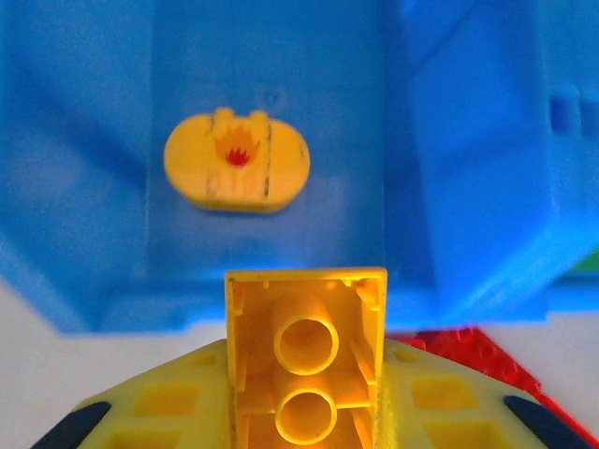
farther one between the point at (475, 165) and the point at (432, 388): point at (475, 165)
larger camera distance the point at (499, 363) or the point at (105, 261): point at (499, 363)
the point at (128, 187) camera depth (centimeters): 16
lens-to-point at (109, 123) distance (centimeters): 14
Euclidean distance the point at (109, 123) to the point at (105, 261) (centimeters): 5
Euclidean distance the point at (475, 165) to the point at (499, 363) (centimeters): 12
